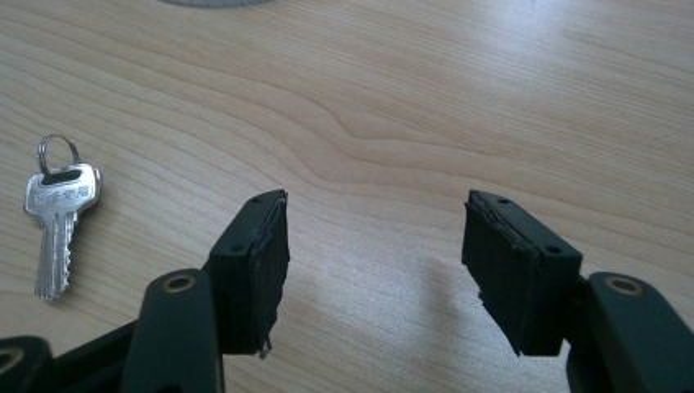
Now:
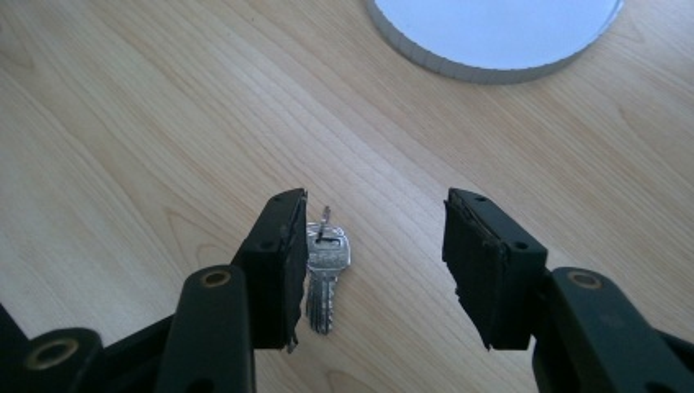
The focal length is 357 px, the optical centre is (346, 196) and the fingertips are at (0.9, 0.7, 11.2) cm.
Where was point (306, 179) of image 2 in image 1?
[54, 132]
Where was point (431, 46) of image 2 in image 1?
out of view
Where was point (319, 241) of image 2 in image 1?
[49, 180]
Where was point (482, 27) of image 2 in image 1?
out of view
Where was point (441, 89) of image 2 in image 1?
[212, 17]
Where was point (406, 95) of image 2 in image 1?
[175, 30]
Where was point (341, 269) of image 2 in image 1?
[83, 207]
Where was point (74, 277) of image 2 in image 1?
out of view
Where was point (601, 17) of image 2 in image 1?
out of view
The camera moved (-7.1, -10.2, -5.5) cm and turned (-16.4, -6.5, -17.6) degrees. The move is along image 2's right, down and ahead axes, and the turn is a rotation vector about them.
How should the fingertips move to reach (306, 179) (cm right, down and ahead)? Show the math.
Same point in image 1: (54, 132)
Lens distortion: small
Corrected for the turn = (54, 132) rotated by (16.4, 6.5, 17.6) degrees = (133, -58)
Disparity in y = -58 - 179 = -237 px
Pixels from centre = -58 - 196 = -254 px
Depth = (focal length · move down - pixels from centre · move ahead) / disparity = (357 · (-10.2) - (-254) · (-5.5)) / (-237) = (-3641.4 - 1397) / (-237) = -5038.4 / (-237) = 21.3 cm
Right of the camera = (x - centre x) · depth / focal length = (306 - 346) · 21.3 / 357 = -2.4 cm
Down from the camera = (y - centre y) · depth / focal length = (179 - 196) · 21.3 / 357 = -1.0 cm
Offset = (right, down, depth) - fingertips = (-2.4, -1.0, 21.3) - (0.9, 0.7, 11.2) = (-3.3, -1.7, 10.1) cm
Is that point where the fingertips would close? no
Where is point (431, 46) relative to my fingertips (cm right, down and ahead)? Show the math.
Same point in image 1: out of view, so can't triangulate
Depth ≈ 21.3 cm
Right of the camera = (x - centre x) · depth / focal length = (431 - 346) · 21.3 / 357 = 5.1 cm
Down from the camera = (y - centre y) · depth / focal length = (46 - 196) · 21.3 / 357 = -8.9 cm
Offset = (right, down, depth) - fingertips = (5.1, -8.9, 21.3) - (0.9, 0.7, 11.2) = (4.2, -9.6, 10.1) cm
Is that point where the fingertips would close? no
